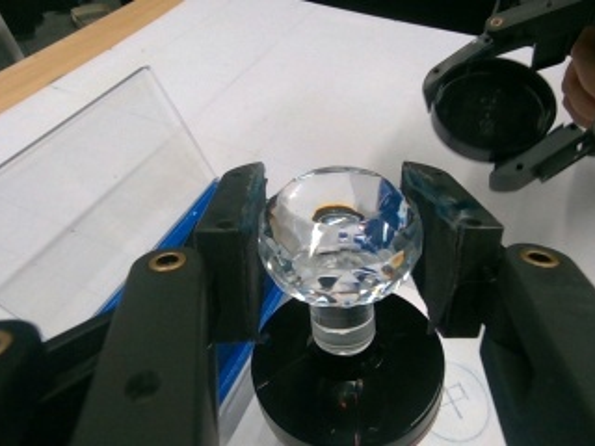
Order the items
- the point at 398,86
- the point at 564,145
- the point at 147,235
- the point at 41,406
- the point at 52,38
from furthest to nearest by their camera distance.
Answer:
1. the point at 52,38
2. the point at 398,86
3. the point at 147,235
4. the point at 564,145
5. the point at 41,406

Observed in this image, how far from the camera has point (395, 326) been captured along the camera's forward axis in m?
0.114

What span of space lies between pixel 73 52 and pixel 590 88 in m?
0.482

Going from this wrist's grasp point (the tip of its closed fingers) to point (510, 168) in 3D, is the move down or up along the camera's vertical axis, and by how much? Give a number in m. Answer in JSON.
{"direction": "up", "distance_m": 0.019}

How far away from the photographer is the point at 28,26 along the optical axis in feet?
5.960

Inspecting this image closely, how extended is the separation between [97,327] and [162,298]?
0.053ft

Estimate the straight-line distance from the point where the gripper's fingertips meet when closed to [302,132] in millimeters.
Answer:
241

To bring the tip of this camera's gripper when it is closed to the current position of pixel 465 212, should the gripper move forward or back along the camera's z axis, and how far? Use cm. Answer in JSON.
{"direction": "back", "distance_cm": 2.5}

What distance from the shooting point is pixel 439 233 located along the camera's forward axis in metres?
0.087

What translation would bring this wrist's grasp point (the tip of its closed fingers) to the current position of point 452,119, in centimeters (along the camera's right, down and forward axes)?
(6.2, -4.3, 7.4)

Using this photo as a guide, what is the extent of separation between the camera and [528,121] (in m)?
0.177

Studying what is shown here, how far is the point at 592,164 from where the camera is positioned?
0.312 meters

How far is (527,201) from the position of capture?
286 mm

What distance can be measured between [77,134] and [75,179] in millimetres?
24

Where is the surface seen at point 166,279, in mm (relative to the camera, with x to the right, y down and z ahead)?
(-23, 10, 73)

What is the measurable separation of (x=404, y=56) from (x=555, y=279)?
0.399 m

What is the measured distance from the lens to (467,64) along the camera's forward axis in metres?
0.190

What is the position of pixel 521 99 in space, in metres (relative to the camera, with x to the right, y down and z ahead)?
(0.104, -0.057, 0.182)

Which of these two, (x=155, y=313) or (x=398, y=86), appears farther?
(x=398, y=86)

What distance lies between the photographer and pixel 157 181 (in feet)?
0.851

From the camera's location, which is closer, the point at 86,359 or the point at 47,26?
the point at 86,359

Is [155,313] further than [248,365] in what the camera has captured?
No

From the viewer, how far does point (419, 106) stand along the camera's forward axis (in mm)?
360

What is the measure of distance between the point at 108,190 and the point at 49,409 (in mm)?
191

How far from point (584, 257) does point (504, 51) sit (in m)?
0.147

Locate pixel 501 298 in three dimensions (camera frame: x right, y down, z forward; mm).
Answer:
(39, 14, 76)

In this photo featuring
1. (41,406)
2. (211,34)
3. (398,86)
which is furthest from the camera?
(211,34)
